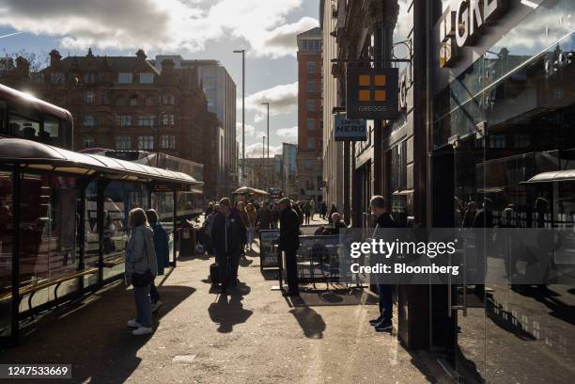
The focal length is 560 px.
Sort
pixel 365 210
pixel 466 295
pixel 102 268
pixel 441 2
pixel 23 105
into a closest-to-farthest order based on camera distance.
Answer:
1. pixel 466 295
2. pixel 441 2
3. pixel 23 105
4. pixel 102 268
5. pixel 365 210

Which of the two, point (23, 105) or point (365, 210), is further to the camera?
point (365, 210)

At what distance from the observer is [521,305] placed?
13.3 ft

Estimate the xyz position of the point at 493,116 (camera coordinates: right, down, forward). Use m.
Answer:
(1.76, -0.65, 4.74)

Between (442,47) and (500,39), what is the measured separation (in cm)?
179

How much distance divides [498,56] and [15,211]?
5.99 m

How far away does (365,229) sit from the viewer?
14352mm

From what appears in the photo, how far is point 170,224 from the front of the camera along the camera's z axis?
19656 millimetres

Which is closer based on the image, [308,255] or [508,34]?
[508,34]

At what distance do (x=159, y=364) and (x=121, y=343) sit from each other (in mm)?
1197

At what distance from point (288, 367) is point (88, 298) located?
5853 millimetres

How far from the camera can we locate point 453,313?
611 centimetres

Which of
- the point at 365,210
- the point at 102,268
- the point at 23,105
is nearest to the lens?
the point at 23,105

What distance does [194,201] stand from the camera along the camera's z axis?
4141cm

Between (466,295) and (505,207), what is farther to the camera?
(466,295)

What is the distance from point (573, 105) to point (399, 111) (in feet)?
23.9

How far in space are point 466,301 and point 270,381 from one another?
2134mm

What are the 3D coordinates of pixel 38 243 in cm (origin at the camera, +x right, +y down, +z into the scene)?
(-402, 83, 895)

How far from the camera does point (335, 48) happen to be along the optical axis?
110ft

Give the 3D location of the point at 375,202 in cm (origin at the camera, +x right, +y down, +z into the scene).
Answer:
(126, 15, 795)

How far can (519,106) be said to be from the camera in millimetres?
4172

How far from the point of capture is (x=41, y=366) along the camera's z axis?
6.21 metres

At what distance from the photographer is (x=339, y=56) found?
2669cm
